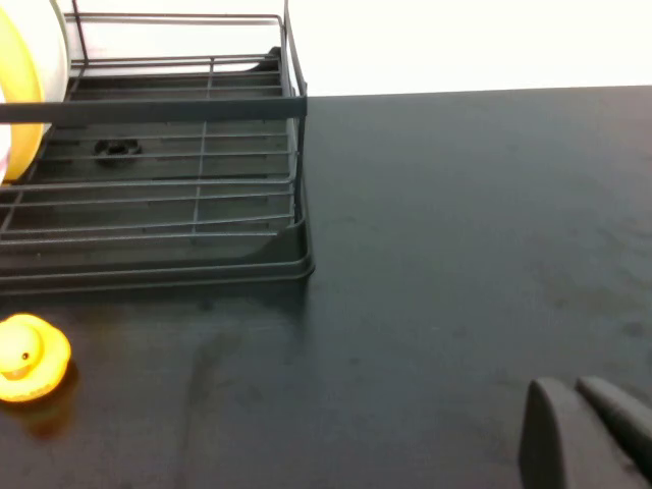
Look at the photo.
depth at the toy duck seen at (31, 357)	336 millimetres
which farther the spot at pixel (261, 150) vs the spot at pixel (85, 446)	The spot at pixel (261, 150)
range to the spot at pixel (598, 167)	572 millimetres
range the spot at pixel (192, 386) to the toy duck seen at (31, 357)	87 millimetres
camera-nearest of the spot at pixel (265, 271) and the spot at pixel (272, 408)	The spot at pixel (272, 408)
